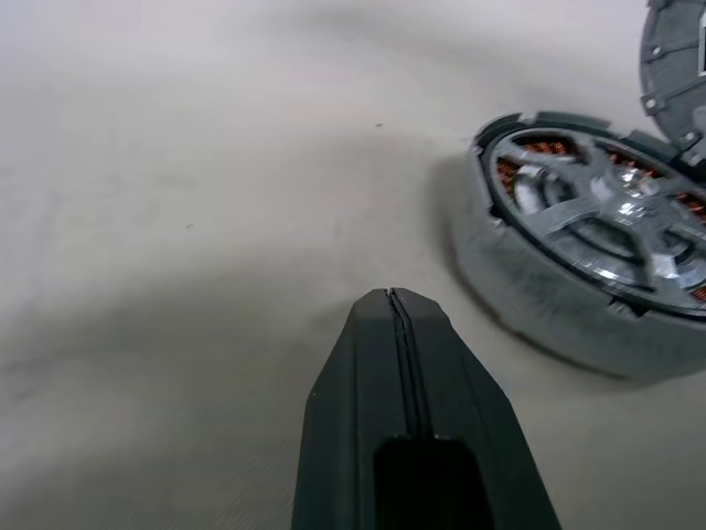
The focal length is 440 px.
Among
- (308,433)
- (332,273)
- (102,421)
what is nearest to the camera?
(308,433)

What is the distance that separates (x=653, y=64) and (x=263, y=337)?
0.137 m

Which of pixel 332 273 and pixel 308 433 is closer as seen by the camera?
pixel 308 433

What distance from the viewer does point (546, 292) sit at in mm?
101

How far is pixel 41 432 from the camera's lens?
0.083 m

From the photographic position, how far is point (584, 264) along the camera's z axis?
10.1cm

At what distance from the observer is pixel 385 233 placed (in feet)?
0.430

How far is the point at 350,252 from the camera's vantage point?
12.4 cm

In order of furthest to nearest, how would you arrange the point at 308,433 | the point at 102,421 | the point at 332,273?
1. the point at 332,273
2. the point at 102,421
3. the point at 308,433

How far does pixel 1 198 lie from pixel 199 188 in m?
0.053

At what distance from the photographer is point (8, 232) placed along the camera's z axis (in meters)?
0.114

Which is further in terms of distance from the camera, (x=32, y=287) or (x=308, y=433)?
(x=32, y=287)

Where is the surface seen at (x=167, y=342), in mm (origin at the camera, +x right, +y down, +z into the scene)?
(-42, 17, 98)

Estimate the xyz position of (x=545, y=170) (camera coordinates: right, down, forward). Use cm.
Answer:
(5.4, -2.7, 12.2)

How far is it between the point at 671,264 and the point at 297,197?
10.1cm

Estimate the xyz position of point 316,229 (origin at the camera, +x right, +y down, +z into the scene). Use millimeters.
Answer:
(-11, -11, 128)

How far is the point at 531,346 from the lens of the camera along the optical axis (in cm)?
11.4

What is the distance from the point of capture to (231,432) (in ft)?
0.278

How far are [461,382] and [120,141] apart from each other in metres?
0.135

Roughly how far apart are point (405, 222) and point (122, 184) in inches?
3.41

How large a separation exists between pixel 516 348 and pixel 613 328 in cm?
2.3

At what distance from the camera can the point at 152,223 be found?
0.400ft
